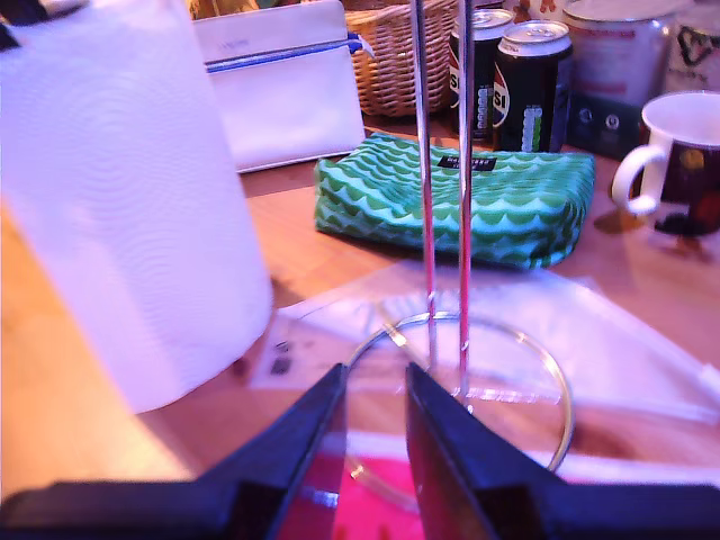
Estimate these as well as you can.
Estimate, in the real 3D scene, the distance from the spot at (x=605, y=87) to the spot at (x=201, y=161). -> Roughly 365 millimeters.
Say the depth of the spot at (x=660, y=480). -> Roughly 248 millimeters.
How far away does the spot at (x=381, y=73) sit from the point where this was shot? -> Roughly 543 millimeters.
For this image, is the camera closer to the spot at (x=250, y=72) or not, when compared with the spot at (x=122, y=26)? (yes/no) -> No.
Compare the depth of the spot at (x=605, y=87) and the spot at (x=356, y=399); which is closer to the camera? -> The spot at (x=356, y=399).
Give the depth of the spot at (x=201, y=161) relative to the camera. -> Roughly 267 millimeters.
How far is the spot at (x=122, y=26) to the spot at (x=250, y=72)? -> Roughly 295 millimeters.
